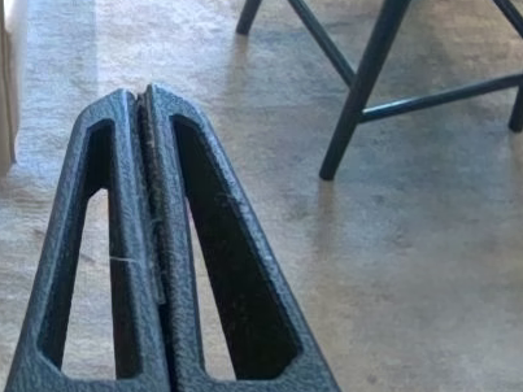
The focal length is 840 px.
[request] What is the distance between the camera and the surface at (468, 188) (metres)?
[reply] 1.513 metres
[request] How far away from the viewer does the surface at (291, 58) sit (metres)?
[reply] 1.619 metres
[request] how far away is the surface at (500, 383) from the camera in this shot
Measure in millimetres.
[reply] 1320 millimetres
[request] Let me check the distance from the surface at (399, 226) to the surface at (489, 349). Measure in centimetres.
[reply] 23.0 centimetres
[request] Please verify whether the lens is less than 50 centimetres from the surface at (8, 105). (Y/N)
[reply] N
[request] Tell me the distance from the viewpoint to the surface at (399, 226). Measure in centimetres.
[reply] 144.4 centimetres
